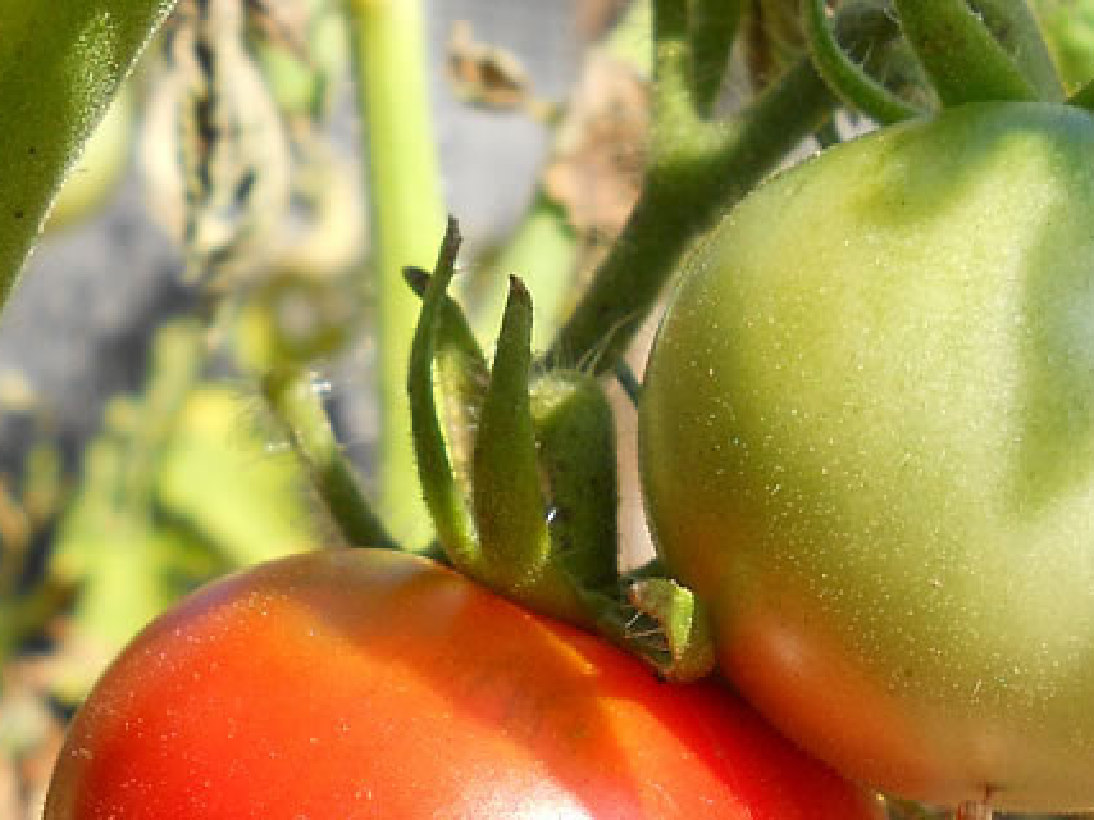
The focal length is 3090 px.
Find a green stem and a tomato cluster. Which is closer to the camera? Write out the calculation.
Green stem: pixel (693, 203), depth ≈ 24.0 cm
Tomato cluster: pixel (890, 603), depth ≈ 19.9 cm
Comparison: 19.9 < 24.0
Closer: tomato cluster
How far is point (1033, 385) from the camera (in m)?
0.20
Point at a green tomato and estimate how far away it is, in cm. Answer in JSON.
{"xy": [1020, 459], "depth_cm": 19.7}
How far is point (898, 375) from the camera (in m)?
0.20
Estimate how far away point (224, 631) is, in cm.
21.9
